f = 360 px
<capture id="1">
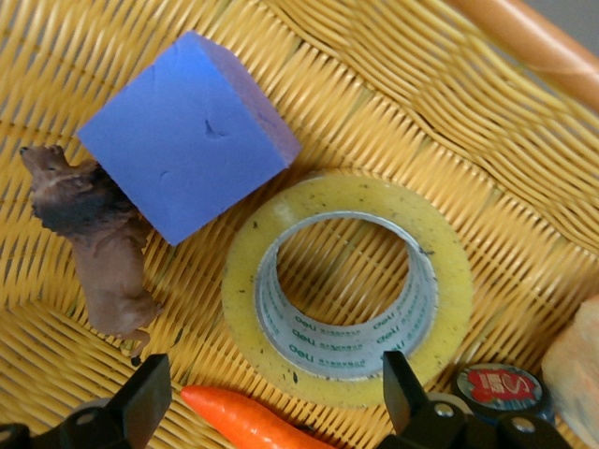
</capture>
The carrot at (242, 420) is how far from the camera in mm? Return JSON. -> {"estimate_mm": 212}
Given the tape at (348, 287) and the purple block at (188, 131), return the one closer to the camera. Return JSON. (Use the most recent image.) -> {"estimate": "purple block"}
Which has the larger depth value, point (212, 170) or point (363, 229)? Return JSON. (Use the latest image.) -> {"estimate": "point (363, 229)"}
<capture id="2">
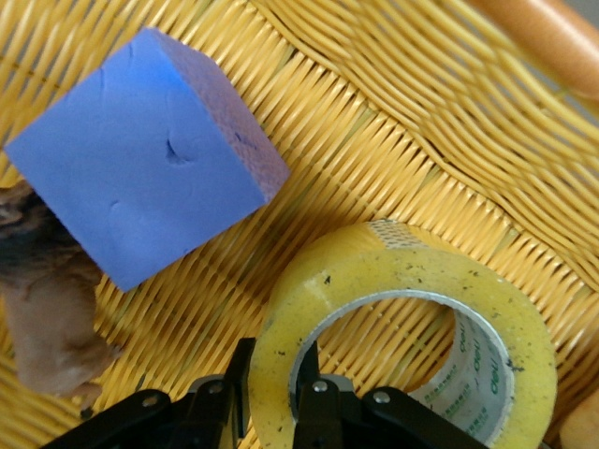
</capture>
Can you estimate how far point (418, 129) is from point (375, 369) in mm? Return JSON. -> {"estimate_mm": 117}
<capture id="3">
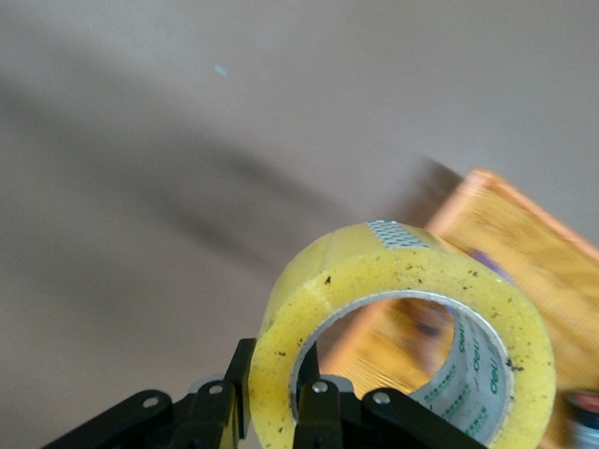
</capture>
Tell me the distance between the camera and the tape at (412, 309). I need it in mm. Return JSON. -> {"estimate_mm": 392}
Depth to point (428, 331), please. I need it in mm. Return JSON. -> {"estimate_mm": 368}
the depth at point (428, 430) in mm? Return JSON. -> {"estimate_mm": 94}
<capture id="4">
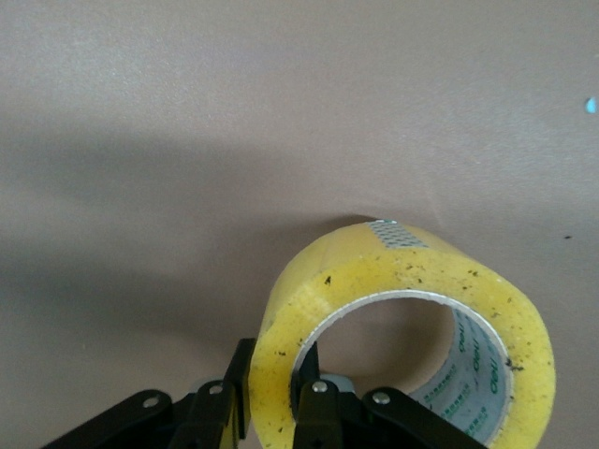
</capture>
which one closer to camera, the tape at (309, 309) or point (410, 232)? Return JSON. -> {"estimate": "tape at (309, 309)"}
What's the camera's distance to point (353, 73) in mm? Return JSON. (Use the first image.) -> {"estimate_mm": 179}
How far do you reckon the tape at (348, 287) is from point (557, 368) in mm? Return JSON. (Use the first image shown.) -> {"estimate_mm": 114}
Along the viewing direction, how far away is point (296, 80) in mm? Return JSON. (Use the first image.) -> {"estimate_mm": 182}
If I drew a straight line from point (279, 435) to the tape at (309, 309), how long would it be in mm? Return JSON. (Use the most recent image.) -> {"estimate_mm": 50}
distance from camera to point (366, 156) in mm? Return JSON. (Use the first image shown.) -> {"estimate_mm": 189}
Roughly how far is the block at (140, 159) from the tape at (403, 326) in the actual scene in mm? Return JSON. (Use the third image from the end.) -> {"estimate_mm": 138}
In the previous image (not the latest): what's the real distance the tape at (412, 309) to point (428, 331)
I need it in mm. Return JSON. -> {"estimate_mm": 31}
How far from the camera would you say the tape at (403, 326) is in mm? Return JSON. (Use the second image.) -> {"estimate_mm": 176}
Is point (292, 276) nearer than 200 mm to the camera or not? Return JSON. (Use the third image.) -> {"estimate": true}
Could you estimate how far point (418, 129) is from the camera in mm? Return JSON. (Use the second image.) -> {"estimate_mm": 150}
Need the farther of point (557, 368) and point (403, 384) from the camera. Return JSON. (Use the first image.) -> {"estimate": "point (557, 368)"}
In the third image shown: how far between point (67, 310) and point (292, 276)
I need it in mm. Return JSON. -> {"estimate_mm": 451}
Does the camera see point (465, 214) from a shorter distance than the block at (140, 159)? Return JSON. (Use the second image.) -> {"estimate": false}
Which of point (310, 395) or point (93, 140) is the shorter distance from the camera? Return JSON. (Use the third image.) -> {"estimate": "point (310, 395)"}
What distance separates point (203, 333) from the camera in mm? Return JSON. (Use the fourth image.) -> {"estimate_mm": 208}
